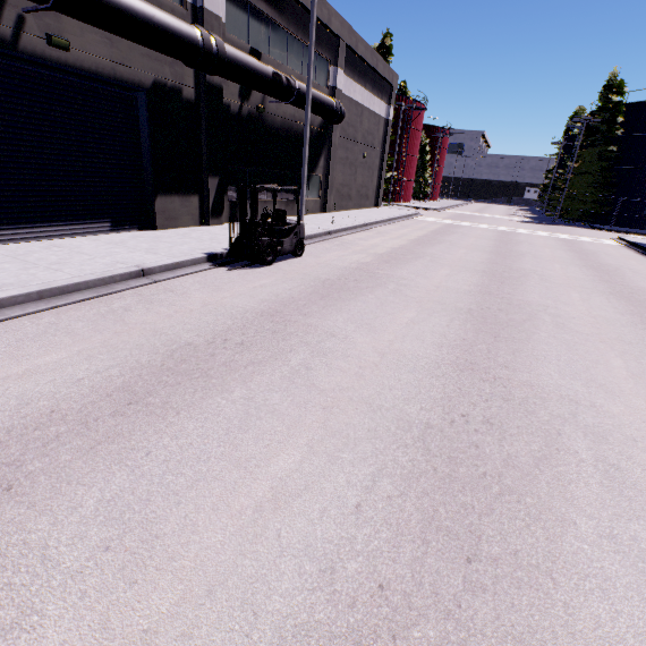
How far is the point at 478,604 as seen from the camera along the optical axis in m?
2.52

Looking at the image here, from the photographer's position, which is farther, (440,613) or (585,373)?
(585,373)

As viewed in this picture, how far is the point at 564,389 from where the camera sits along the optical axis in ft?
17.5

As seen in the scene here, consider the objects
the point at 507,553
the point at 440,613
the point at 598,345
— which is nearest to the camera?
the point at 440,613

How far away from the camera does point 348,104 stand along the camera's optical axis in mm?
24010

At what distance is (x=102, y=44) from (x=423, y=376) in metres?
12.5

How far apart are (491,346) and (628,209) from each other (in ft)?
144

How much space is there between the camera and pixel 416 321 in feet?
24.5

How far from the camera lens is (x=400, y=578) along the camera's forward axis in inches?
104

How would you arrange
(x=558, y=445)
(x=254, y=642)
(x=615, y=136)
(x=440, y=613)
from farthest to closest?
(x=615, y=136)
(x=558, y=445)
(x=440, y=613)
(x=254, y=642)

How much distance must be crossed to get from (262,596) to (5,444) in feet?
9.54

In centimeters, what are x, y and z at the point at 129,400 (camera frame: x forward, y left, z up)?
(432, 225, -90)

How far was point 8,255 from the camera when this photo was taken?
8.62 metres

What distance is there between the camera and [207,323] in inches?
258

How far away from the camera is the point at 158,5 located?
1118 centimetres

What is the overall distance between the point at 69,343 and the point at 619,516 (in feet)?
22.8

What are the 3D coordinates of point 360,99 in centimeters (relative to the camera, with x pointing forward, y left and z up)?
(2550, -275, 1609)

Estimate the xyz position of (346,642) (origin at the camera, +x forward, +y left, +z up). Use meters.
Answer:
(2.27, -0.15, -1.95)

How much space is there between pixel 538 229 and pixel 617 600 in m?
33.1

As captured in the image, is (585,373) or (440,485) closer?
(440,485)

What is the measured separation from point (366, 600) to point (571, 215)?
47.1 meters

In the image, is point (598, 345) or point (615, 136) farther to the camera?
point (615, 136)

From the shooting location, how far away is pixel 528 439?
4198 millimetres
